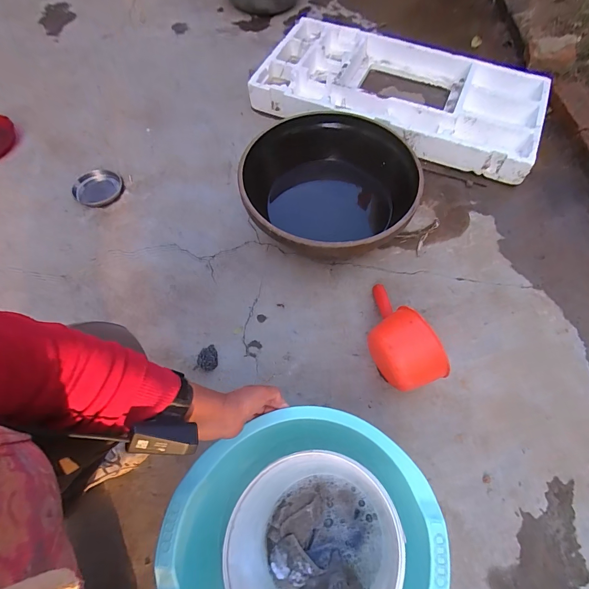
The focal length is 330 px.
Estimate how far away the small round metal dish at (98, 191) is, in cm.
97.7
